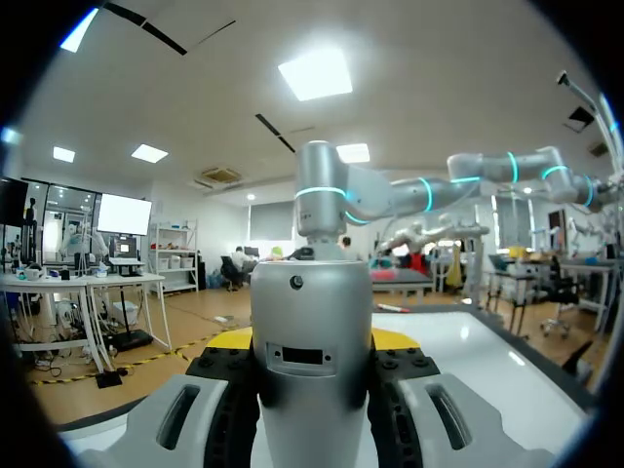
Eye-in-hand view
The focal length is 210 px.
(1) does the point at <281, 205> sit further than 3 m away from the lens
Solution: Yep.
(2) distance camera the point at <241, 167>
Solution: 3.65 m.
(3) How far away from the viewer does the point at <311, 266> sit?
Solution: 0.07 m.
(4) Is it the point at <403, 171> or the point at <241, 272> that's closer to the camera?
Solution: The point at <403, 171>.
